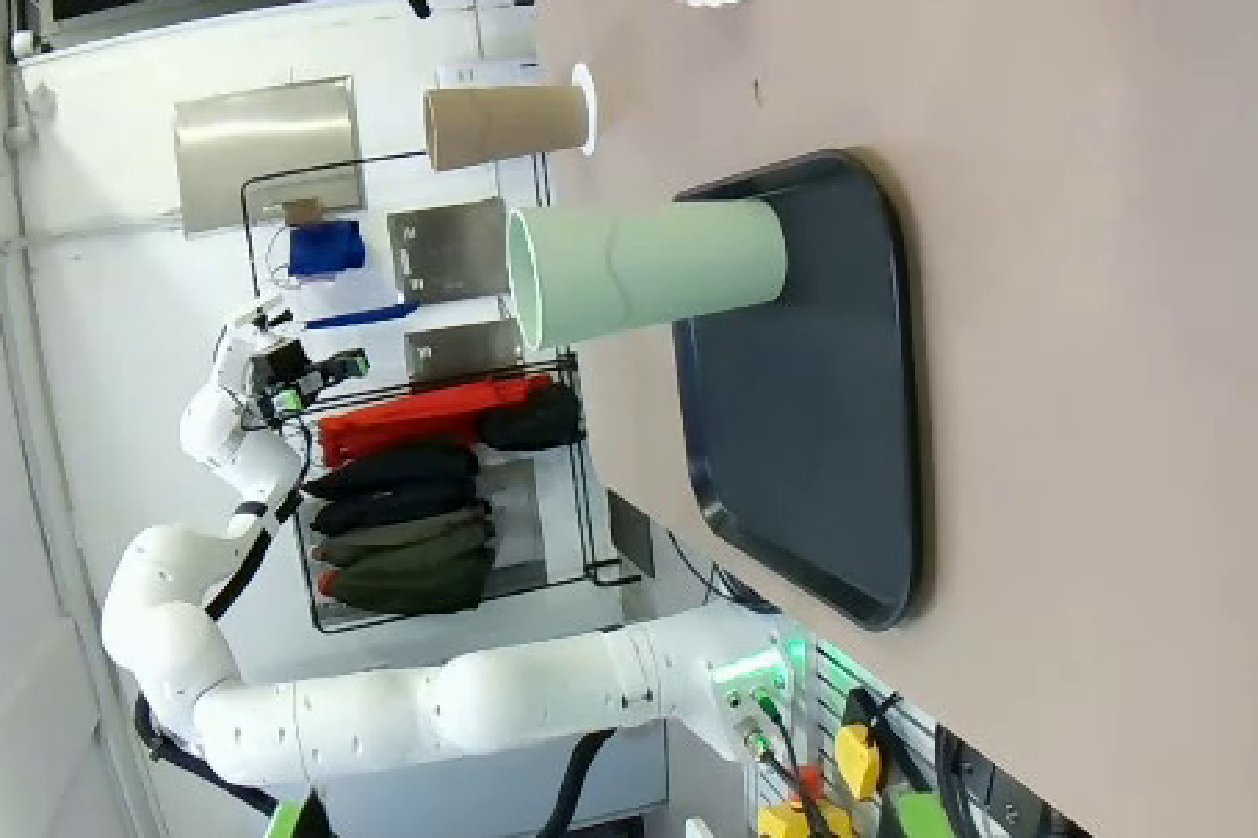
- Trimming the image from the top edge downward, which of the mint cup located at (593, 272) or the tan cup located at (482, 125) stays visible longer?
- the mint cup
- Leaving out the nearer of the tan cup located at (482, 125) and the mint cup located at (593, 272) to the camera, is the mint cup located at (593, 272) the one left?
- no
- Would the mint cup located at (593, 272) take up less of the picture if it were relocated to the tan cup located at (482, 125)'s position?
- yes
